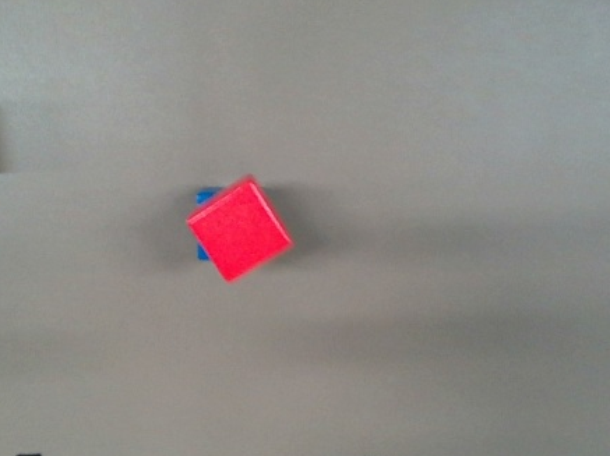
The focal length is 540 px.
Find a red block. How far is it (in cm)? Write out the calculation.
Position in the image: (239, 230)
Edge pixels: (216, 194), (260, 262)
Apparent size = √((260 - 216)² + (262 - 194)²) = 81 px
Actual size ≈ 5.1 cm
Depth = focal length · actual size / apparent size = 540 · 5.1 / 81 = 34.0 cm
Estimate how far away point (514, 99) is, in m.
0.403
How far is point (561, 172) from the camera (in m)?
0.415
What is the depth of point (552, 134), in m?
0.408
